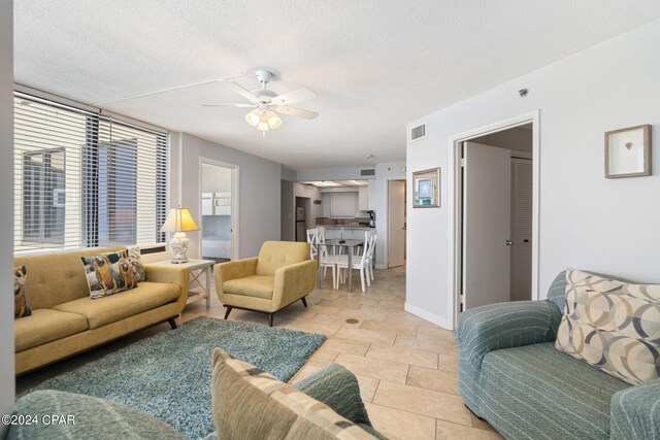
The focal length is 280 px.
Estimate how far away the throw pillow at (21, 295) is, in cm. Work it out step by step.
Edges: (21, 265), (22, 317)
True span ≈ 39.3 cm
Span in pixels = √((22 − 21)² + (317 − 265)²) = 52 px
Depth = focal length × true span / span in pixels = 280 × 39.3 / 52 = 211.6 cm
